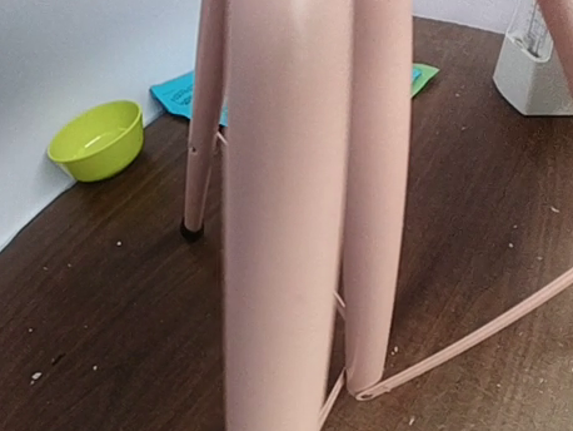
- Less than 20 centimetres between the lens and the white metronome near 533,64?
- no
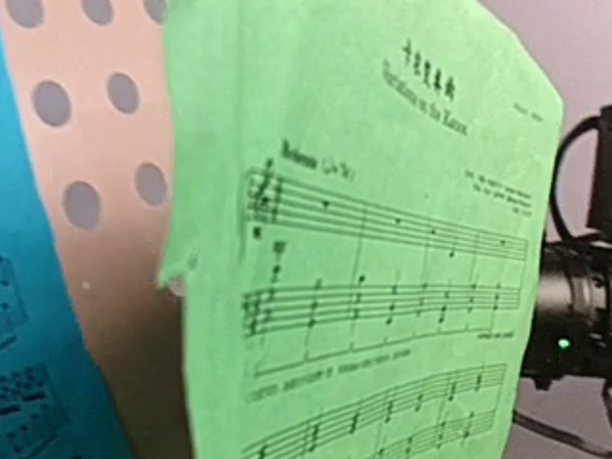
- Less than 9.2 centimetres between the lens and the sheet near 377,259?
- no
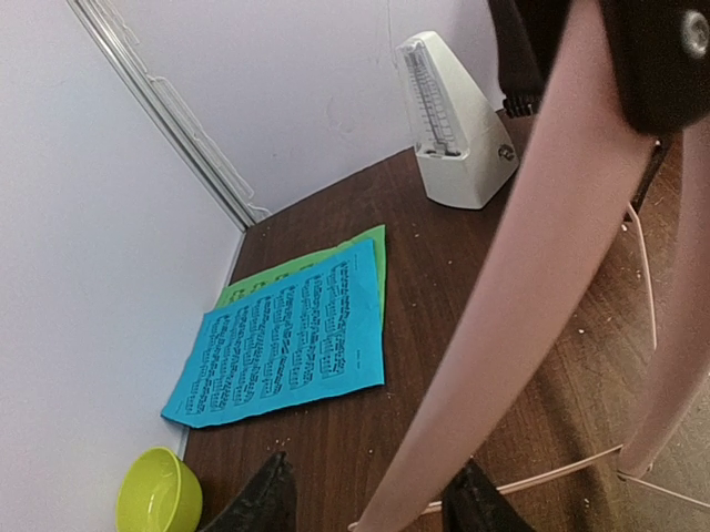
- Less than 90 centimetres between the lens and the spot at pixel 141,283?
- yes
